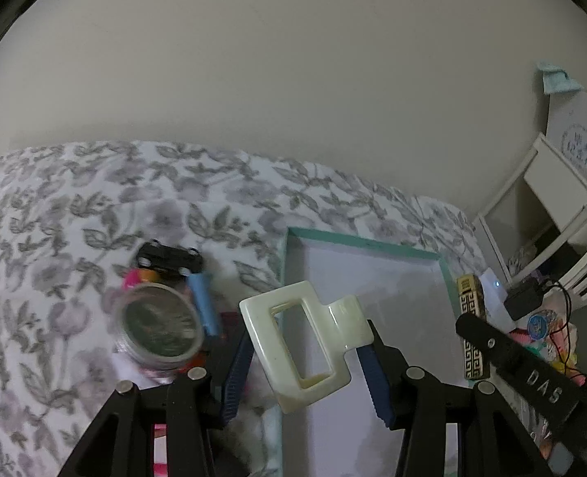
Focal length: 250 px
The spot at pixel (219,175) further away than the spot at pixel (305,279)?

Yep.

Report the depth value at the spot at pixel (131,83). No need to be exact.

32cm.

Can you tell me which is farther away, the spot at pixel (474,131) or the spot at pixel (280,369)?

The spot at pixel (474,131).

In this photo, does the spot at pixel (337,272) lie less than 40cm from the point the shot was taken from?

Yep.

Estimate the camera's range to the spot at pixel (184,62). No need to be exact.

32cm.

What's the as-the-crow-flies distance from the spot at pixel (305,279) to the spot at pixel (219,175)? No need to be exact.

21cm.

